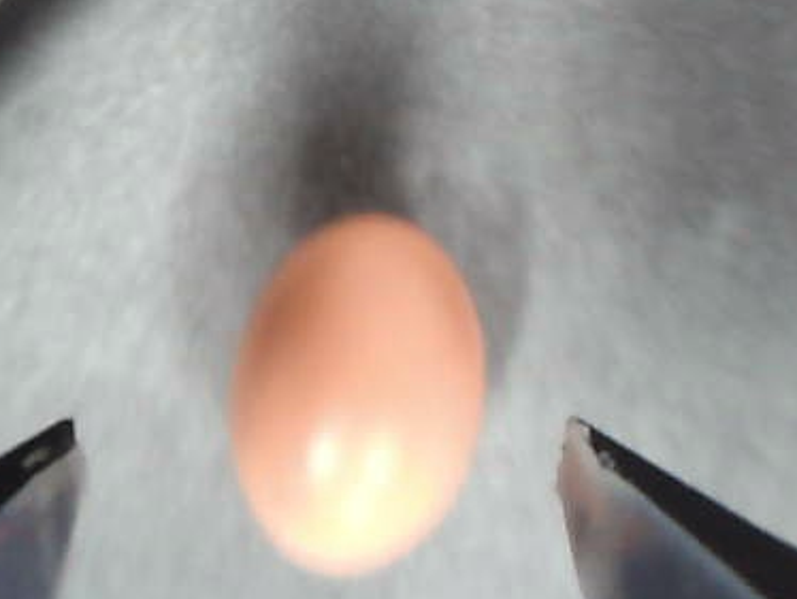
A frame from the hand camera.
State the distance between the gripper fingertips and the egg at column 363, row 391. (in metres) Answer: 0.02 m
